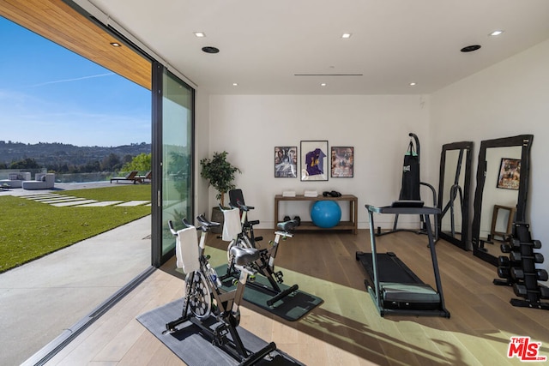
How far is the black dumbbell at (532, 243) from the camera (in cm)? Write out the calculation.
Endpoints: (510, 244), (541, 244)
Physical span ≈ 34.4 cm
Span in the image = 541 − 510 = 31 px
Focal length ≈ 270 px
Distance from the camera = focal length × physical span ÷ span in the image = 270 × 34.4 ÷ 31 = 299.6 cm
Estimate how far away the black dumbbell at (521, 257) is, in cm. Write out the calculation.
Endpoints: (507, 256), (544, 258)
Physical span ≈ 40.9 cm
Span in the image = √((544 − 507)² + (258 − 256)²) = 37 px
Distance from the camera = focal length × physical span ÷ span in the image = 270 × 40.9 ÷ 37 = 298.5 cm
